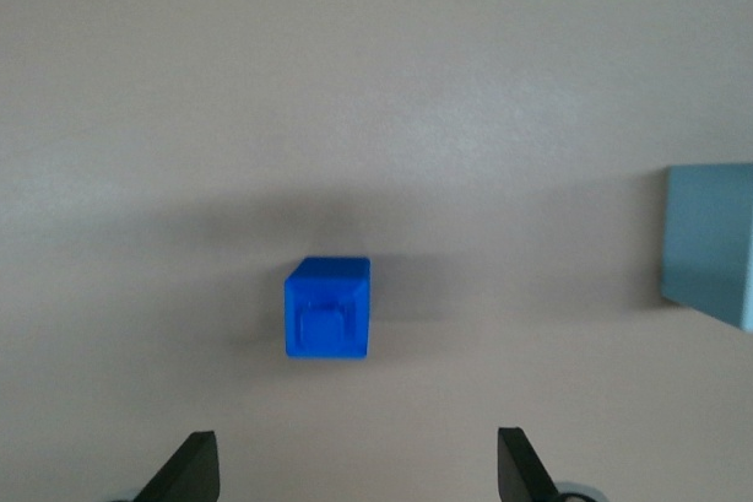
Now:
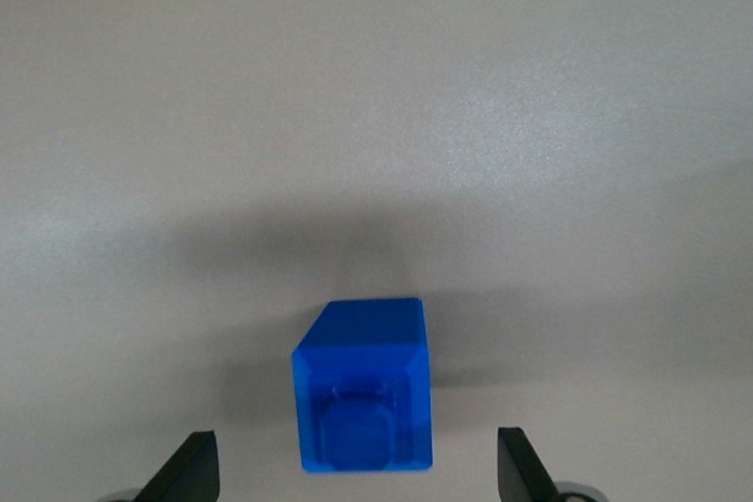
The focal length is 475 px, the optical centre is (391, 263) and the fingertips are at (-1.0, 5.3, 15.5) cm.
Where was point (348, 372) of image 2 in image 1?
[319, 294]
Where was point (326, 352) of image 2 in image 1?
[306, 281]
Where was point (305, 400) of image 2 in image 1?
[291, 309]
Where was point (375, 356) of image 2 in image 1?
[336, 285]
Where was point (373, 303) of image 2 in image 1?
[336, 259]
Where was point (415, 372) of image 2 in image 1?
[359, 296]
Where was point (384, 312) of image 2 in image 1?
[344, 264]
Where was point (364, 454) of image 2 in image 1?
[325, 341]
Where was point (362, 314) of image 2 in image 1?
[328, 265]
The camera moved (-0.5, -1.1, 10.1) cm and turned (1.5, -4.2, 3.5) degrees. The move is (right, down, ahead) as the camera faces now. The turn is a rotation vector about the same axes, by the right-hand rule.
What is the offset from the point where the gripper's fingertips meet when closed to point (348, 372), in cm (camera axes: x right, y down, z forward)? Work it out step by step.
In image 1: (319, 294)
Lens distortion: small
Without the rotation = (319, 294) rotated by (-1.5, 4.2, -3.5) degrees = (357, 309)
Shift in y = 309 − 372 = -63 px
Pixels from centre = 309 − 263 = 46 px
Depth = (focal length × move down − pixels from centre × move ahead) ÷ shift = (475 × (-1.1) − 46 × 10.1) ÷ (-63) = (-522.5 − 464.6) ÷ (-63) = -987.1 ÷ (-63) = 15.7 cm
Right of the camera = (x − centre x) × depth ÷ focal length = (348 − 391) × 15.7 ÷ 475 = -1.4 cm
Down from the camera = (y − centre y) × depth ÷ focal length = (372 − 263) × 15.7 ÷ 475 = 3.6 cm
From the fingertips = (right, down, depth) − fingertips = (-1.4, 3.6, 15.7) − (-1.0, 5.3, 15.5) = (-0.4, -1.7, 0.2) cm
Is that point where the fingertips would close? maybe
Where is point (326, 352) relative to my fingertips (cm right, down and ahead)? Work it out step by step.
In image 1: (306, 281)
Lens distortion: small
Without the rotation = (306, 281) rotated by (-1.5, 4.2, -3.5) degrees = (343, 297)
Shift in y = 297 − 352 = -55 px
Pixels from centre = 297 − 263 = 34 px
Depth = (focal length × move down − pixels from centre × move ahead) ÷ shift = (475 × (-1.1) − 34 × 10.1) ÷ (-55) = (-522.5 − 343.4) ÷ (-55) = -865.9 ÷ (-55) = 15.7 cm
Right of the camera = (x − centre x) × depth ÷ focal length = (326 − 391) × 15.7 ÷ 475 = -2.1 cm
Down from the camera = (y − centre y) × depth ÷ focal length = (352 − 263) × 15.7 ÷ 475 = 2.9 cm
From the fingertips = (right, down, depth) − fingertips = (-2.1, 2.9, 15.7) − (-1.0, 5.3, 15.5) = (-1.1, -2.4, 0.2) cm
Is that point where the fingertips would close? no
